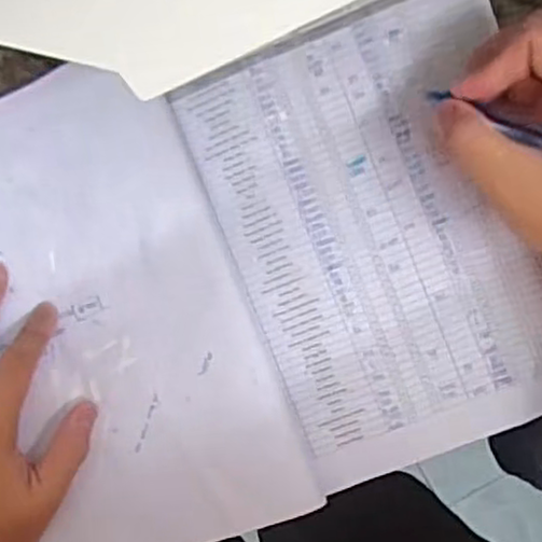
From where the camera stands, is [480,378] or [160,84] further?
[480,378]

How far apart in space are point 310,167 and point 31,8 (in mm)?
205

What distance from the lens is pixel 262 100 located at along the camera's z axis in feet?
1.486

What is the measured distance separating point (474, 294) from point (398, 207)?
0.069 metres

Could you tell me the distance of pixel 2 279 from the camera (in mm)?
455

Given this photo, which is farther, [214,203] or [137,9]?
[214,203]

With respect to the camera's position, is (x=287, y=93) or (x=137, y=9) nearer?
(x=137, y=9)

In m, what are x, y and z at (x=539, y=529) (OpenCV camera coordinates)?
(0.465, 0.453, 1.332)

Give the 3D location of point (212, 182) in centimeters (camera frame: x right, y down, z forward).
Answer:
(-3.5, -5.2, 45.1)

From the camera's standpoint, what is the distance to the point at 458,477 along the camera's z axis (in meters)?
1.359

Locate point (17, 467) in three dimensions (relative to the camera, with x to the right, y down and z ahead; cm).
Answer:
(-15.1, 11.6, 42.5)

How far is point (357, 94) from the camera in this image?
45.9cm

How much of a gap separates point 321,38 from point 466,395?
0.747 feet

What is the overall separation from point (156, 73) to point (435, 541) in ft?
2.912

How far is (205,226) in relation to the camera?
17.27 inches

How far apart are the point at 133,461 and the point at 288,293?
14.1 centimetres

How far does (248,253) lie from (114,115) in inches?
4.40

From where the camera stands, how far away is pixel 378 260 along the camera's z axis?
1.495 ft

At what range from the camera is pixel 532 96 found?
1.397 ft

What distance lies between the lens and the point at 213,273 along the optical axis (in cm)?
44.0

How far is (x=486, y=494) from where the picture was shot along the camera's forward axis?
1.353m
